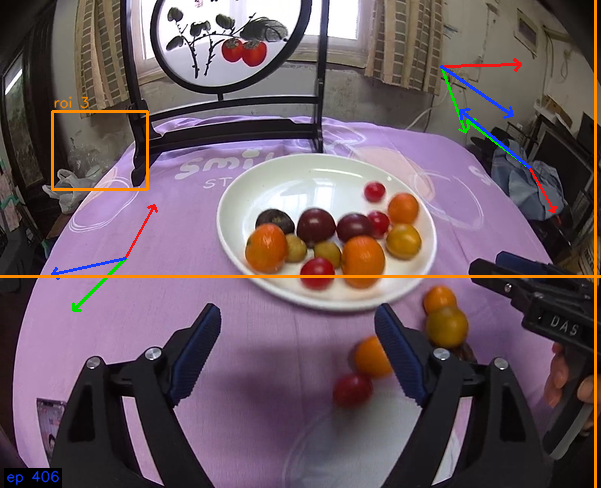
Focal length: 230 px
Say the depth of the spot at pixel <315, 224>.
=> 22 cm
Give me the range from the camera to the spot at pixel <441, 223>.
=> 28 cm
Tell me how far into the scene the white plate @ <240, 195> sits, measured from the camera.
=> 28 cm
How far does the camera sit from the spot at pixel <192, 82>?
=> 30 cm
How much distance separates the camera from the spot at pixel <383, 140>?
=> 43 cm
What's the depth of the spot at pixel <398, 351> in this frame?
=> 8 cm
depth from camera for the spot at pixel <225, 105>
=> 33 cm
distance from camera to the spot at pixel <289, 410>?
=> 15 cm
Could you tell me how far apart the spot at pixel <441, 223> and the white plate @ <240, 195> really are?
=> 28 cm
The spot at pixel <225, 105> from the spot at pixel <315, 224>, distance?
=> 28 cm
